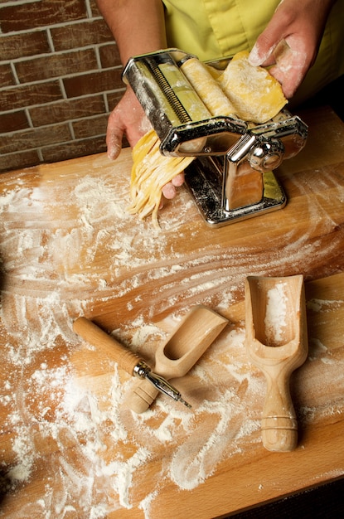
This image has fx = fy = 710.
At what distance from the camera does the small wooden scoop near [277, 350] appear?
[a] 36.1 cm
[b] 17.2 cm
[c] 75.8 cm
[c] 75.8 cm
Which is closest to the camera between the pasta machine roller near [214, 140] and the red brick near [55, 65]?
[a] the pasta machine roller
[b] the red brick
[a] the pasta machine roller
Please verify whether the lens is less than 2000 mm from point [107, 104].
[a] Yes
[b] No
[a] Yes
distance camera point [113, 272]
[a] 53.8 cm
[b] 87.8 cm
[b] 87.8 cm
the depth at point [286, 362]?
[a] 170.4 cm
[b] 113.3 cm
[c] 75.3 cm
[c] 75.3 cm
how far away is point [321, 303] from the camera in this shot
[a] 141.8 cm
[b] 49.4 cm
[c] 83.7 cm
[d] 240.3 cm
[c] 83.7 cm
